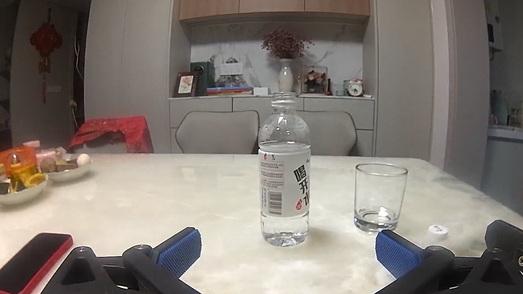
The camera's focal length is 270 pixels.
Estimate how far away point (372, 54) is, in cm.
149.8
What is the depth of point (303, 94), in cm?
171.5
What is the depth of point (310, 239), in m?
0.340
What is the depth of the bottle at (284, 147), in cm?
32.1
